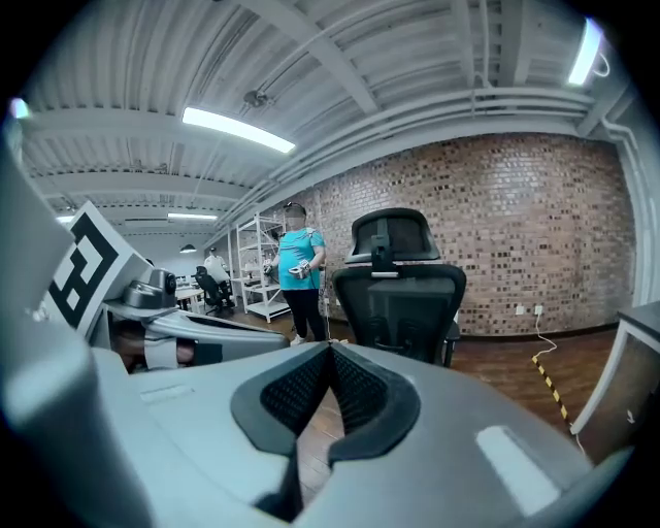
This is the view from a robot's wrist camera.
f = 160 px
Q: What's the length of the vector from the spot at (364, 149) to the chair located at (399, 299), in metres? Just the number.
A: 2.246
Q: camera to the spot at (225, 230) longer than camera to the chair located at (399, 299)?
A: Yes
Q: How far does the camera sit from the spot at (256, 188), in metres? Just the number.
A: 2.628
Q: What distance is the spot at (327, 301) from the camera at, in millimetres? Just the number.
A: 2509
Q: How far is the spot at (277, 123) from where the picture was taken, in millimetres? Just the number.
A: 1623
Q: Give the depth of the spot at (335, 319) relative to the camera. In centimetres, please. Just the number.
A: 244.5
